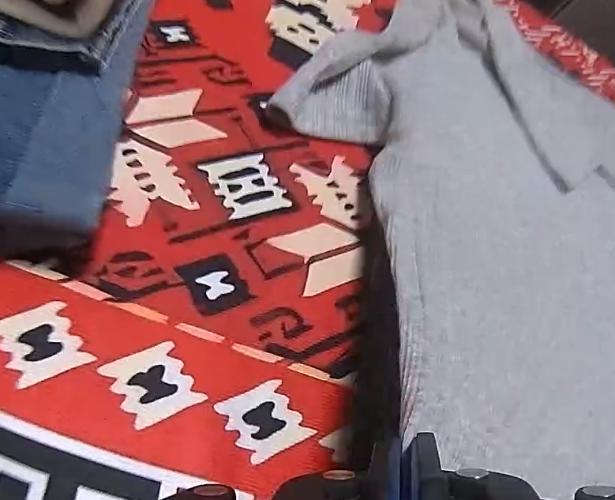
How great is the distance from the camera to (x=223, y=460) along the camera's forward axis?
0.649 ft

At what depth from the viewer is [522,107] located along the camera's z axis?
37.3 centimetres

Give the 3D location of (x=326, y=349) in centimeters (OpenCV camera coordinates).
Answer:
(0.7, 4.1, 23.8)

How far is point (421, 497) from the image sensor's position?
0.355 feet

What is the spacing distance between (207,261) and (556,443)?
0.585 ft

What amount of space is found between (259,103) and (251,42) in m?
0.047

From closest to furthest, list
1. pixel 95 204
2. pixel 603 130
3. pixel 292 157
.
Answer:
1. pixel 95 204
2. pixel 292 157
3. pixel 603 130

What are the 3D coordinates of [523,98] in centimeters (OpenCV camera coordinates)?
(14.6, -10.8, 37.8)

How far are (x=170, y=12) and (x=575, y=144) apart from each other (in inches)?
11.26

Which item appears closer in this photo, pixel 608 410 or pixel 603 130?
pixel 608 410

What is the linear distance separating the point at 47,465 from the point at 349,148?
20.8 centimetres

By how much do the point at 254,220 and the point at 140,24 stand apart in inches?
4.32

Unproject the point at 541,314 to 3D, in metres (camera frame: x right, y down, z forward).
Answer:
(0.123, 0.033, 0.290)

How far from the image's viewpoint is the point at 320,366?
0.233 meters

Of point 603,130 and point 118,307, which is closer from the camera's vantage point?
point 118,307

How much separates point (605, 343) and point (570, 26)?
157.7 centimetres

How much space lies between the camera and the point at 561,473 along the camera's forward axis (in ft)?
0.776

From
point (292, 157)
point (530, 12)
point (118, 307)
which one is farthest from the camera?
point (530, 12)

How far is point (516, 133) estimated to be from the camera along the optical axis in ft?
1.191

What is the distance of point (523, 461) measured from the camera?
0.231m

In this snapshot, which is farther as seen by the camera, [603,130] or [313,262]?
[603,130]

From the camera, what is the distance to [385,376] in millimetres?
229

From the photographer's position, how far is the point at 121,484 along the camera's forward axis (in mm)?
179
